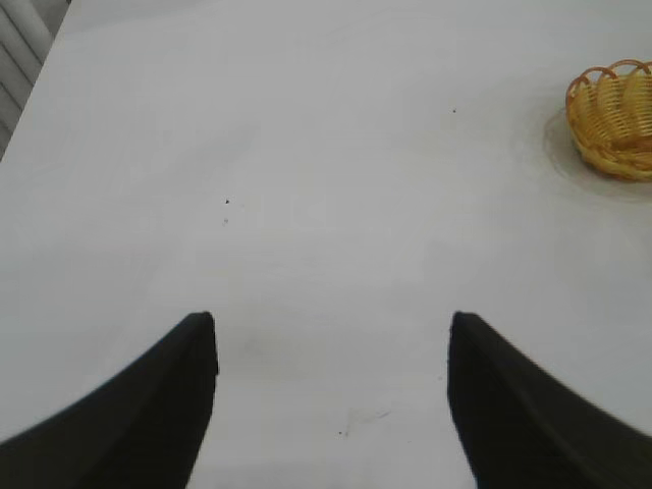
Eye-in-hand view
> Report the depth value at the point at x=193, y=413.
Roughly 10.6 centimeters.
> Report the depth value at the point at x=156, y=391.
Roughly 8.7 centimeters.
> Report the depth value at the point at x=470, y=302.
Roughly 36.6 centimeters.
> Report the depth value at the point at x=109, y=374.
Roughly 33.8 centimeters.
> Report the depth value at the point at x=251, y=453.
Roughly 31.1 centimeters.
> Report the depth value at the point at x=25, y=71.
Roughly 61.6 centimeters.
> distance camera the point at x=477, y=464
Roughly 10.5 centimeters.
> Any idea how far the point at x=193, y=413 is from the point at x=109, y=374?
Roughly 26.4 centimeters.
